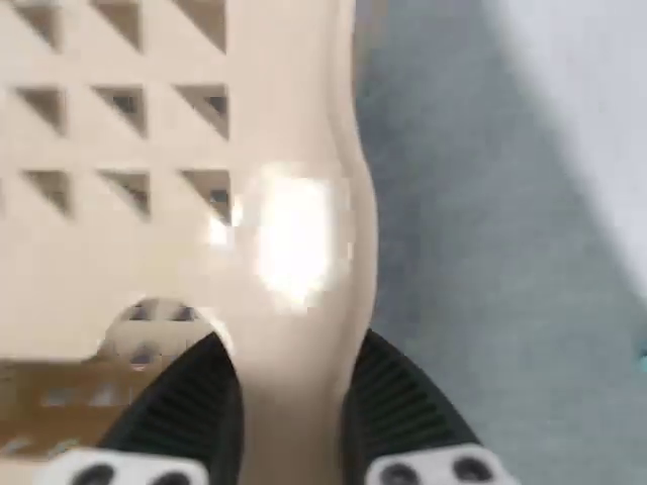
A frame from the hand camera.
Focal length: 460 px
Pixel (432, 304) vs pixel (325, 392): is the first one farther from the camera? (Y/N)
Answer:
Y
Identify whichever of pixel (389, 414) and pixel (461, 246) lies farther from the camera.
Answer:
pixel (461, 246)
Find the depth of pixel (137, 416). Measure in centimeters.
Answer:
8.4 centimeters
Give me the range from the camera to pixel (112, 465). Measure in centimeters.
Answer:
7.2 centimeters
Camera-to-pixel (523, 441) range in centimeters?
Answer:
28.5 centimeters
